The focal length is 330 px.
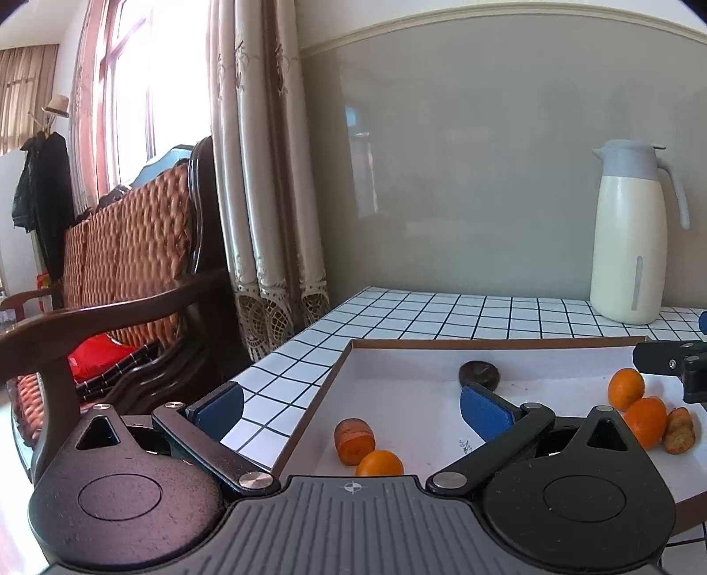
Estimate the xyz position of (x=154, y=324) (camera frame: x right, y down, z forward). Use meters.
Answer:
(-0.519, 0.050, 0.753)

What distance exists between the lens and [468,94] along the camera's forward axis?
0.482m

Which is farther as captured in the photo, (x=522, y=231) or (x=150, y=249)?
(x=150, y=249)

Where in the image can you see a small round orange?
(381,464)

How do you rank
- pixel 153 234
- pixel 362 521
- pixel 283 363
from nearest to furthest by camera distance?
pixel 362 521 < pixel 283 363 < pixel 153 234

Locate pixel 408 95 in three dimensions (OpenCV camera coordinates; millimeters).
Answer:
(106, -400, 533)

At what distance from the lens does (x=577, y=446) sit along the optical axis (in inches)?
2.49

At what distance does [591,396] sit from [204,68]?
102.2 cm

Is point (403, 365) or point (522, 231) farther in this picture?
point (522, 231)

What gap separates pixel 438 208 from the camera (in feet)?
1.910

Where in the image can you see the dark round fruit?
[480, 374]

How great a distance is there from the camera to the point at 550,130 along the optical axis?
1.431 ft

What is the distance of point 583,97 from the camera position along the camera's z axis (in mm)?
380

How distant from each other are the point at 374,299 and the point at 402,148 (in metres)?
0.295

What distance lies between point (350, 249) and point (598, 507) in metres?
0.674

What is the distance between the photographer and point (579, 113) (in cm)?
39.7

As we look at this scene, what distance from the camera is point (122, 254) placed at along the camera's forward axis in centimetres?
89.5

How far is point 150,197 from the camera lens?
77.8 cm

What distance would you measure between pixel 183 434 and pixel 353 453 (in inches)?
6.49
